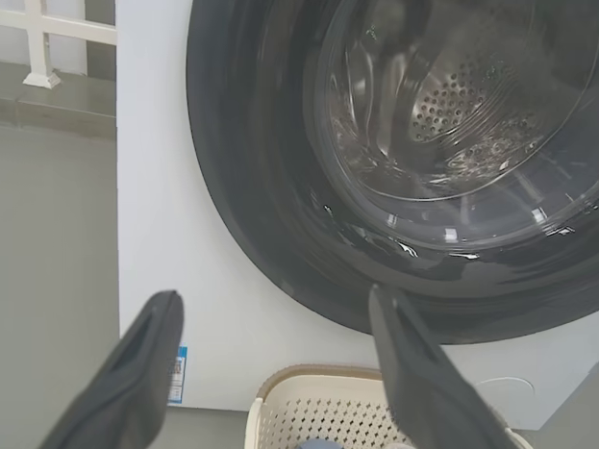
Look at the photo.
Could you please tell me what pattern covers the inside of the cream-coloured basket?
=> Rows of small holes
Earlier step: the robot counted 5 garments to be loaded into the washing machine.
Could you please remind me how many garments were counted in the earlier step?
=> 5 garments
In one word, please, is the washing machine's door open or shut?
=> Shut
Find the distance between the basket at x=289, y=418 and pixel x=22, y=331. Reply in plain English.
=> The actual distance between the basket at x=289, y=418 and pixel x=22, y=331 is close to 387mm.
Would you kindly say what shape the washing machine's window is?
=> Round
